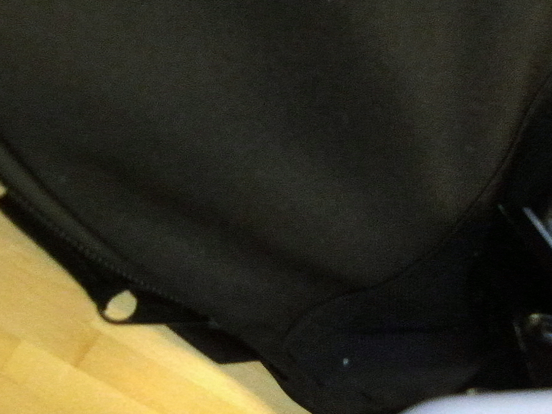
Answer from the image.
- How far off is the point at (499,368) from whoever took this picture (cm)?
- 11.3cm
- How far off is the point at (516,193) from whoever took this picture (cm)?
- 16.3cm
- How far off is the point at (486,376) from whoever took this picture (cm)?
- 11.2cm
